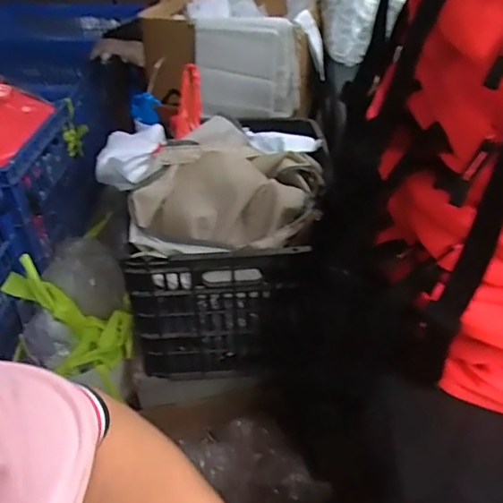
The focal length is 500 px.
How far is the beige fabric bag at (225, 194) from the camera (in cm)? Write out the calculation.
Opposite edges: (130, 191), (319, 190)
Actual span: about 31.1 cm
Span in the image = sqrt((319 - 130)^2 + (191 - 190)^2) = 189 px
Distance = focal length * actual span / span in the image = 500 * 31.1 / 189 = 82.3 cm
